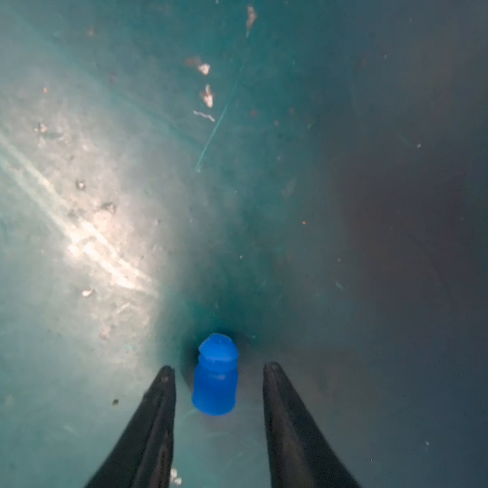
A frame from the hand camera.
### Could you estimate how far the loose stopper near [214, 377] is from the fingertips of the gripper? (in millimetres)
4 mm

